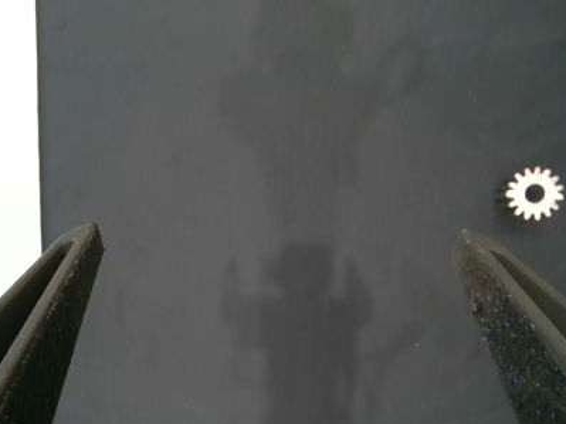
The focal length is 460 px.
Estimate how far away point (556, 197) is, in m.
0.36
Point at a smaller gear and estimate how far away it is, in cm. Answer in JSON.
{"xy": [534, 189], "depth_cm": 37.0}
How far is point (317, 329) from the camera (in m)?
0.42
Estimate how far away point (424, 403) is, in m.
0.41
